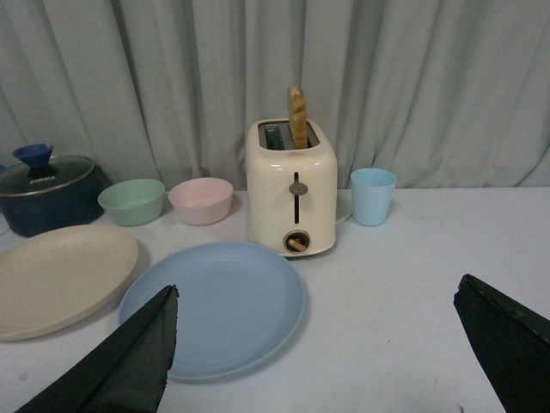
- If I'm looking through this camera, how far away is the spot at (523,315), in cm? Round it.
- About 8 centimeters.
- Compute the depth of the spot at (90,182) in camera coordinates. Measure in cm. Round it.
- About 62 centimeters.
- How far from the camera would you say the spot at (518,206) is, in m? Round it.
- About 0.65 meters.
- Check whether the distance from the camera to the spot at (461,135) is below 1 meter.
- Yes.
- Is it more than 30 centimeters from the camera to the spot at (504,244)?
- Yes.
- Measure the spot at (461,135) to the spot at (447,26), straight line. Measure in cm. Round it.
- About 20 centimeters.
